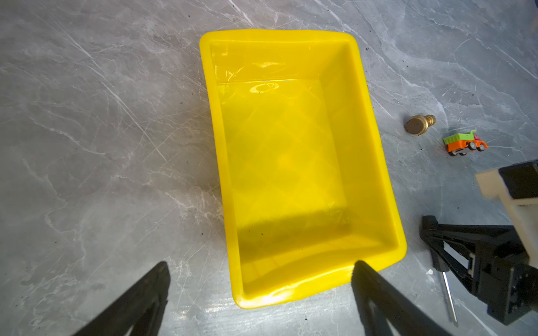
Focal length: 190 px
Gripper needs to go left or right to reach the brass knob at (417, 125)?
I'd say right.
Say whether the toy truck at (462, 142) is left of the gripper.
nope
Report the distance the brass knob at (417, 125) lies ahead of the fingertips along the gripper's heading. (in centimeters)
22.5 centimeters.
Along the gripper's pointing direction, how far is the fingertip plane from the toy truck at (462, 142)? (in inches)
The toy truck at (462, 142) is 8.7 inches ahead.
